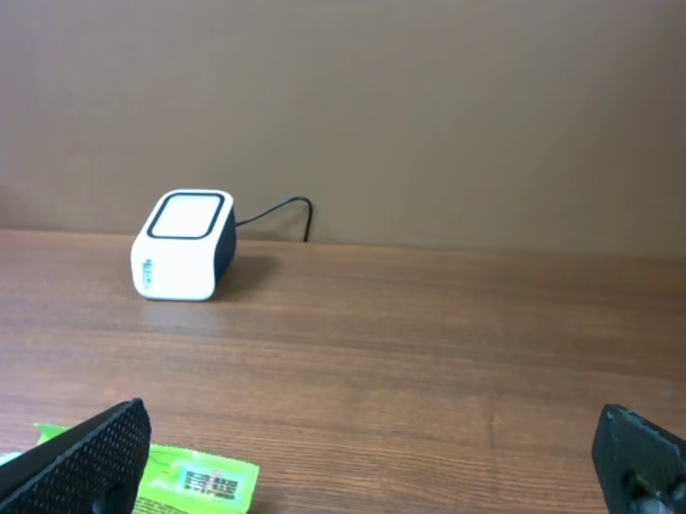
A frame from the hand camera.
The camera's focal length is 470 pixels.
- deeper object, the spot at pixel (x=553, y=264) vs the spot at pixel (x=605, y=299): The spot at pixel (x=553, y=264).
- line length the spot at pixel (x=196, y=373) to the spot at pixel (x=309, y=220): 11.5 inches.
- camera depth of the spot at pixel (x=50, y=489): 2.7 inches.
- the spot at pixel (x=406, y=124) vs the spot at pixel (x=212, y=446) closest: The spot at pixel (x=212, y=446).
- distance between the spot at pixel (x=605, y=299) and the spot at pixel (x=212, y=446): 16.7 inches.
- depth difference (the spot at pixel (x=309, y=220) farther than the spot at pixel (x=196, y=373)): 9.4 inches.
